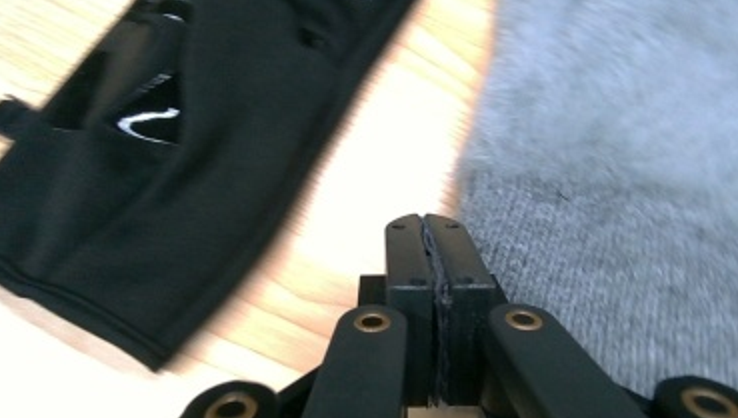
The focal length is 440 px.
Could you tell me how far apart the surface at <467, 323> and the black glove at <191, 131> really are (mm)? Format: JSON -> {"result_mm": 105}
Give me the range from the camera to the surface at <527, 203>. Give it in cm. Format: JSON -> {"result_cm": 12.5}
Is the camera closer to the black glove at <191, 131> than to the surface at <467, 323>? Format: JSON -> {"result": false}
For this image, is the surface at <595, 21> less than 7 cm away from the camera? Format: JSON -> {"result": false}
